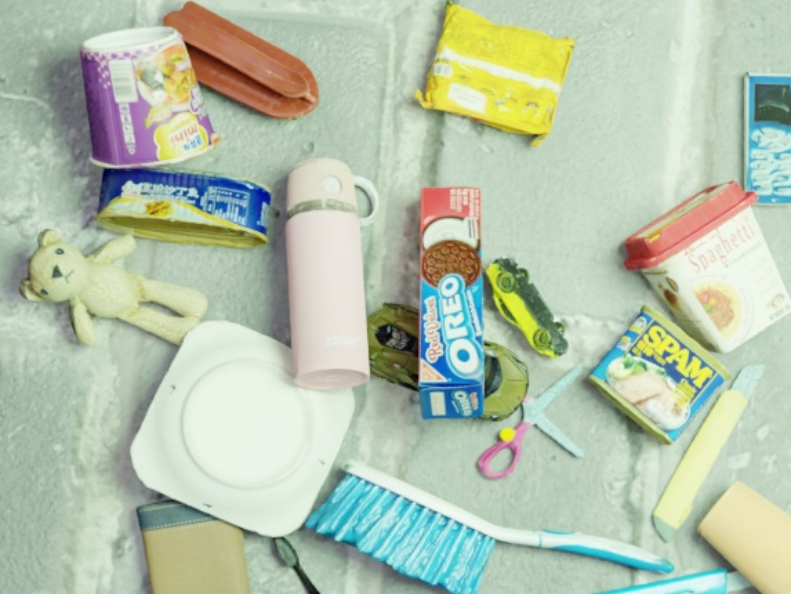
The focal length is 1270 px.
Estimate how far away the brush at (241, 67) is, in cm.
112.4
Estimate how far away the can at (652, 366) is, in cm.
113.1
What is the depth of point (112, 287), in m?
1.072
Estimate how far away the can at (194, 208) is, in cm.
111.0
